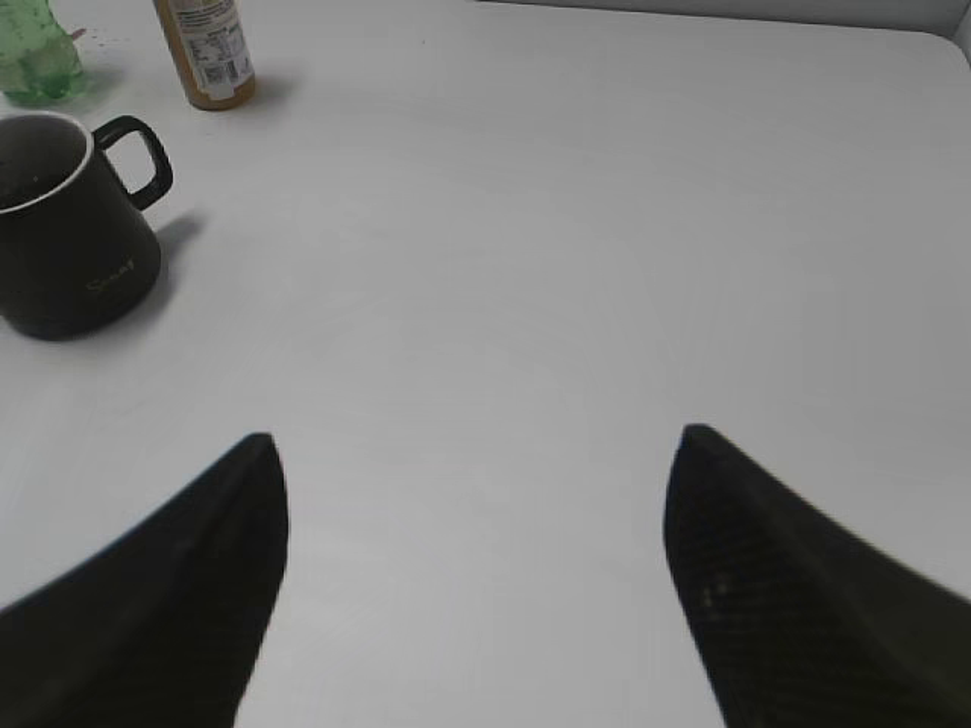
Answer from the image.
Would the mug remain out ahead of the end effector after it moves 200 mm forward?
(a) No (b) Yes
b
Estimate how far the mug sits to the left or right of the gripper tips.
(a) 193 mm right (b) 193 mm left
b
